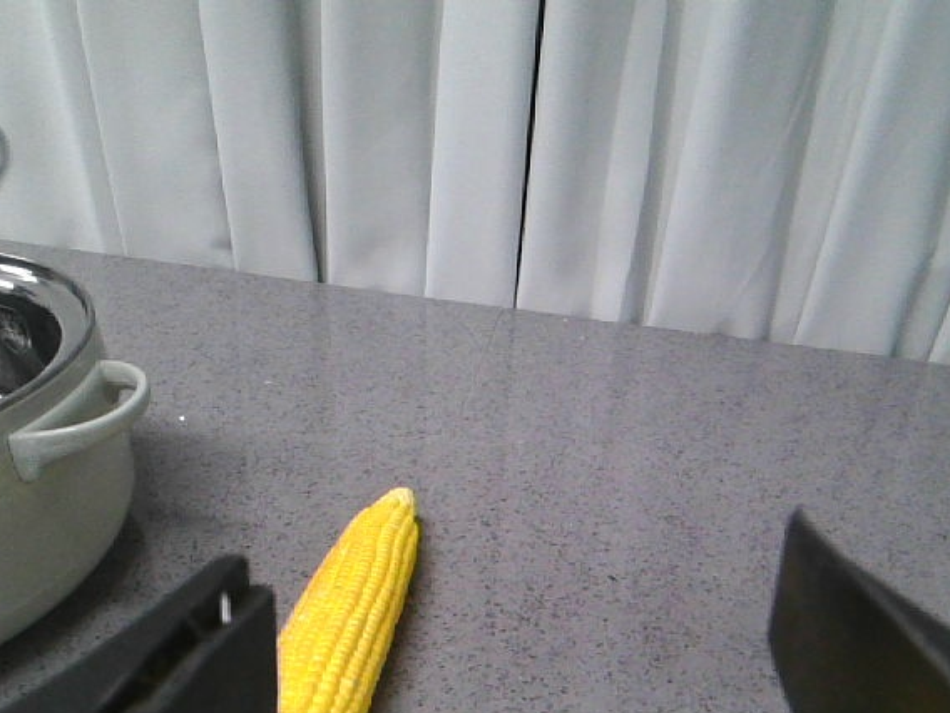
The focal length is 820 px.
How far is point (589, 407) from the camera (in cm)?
64.7
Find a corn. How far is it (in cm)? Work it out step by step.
Location: (335, 636)
Edge pixels: (292, 612), (389, 645)
Apparent size = sqrt((389 - 292)^2 + (645 - 612)^2) = 102 px
True size ≈ 4.7 cm
Distance = focal length * true size / apparent size = 820 * 4.7 / 102 = 37.8 cm
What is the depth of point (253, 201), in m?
0.78
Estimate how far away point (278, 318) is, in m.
0.74
